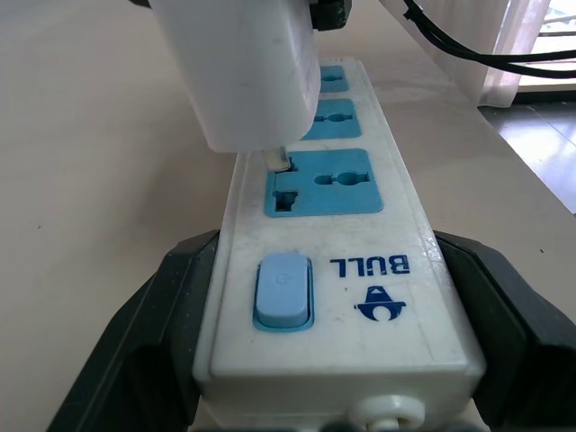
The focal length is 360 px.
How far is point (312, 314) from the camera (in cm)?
6.9
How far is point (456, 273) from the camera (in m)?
0.080
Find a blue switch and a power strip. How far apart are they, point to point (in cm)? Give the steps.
Blue switch: at (283, 308), depth ≈ 7.0 cm
Power strip: at (402, 360), depth ≈ 5.9 cm
Gap across the image ≈ 2.1 cm
Depth gap = 7.0 - 5.9 = 1.1 cm
Distance = sqrt(gap across the image^2 + depth gap^2) = sqrt(2.1^2 + 1.1^2) = 2.4 cm
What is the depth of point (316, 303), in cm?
7.1
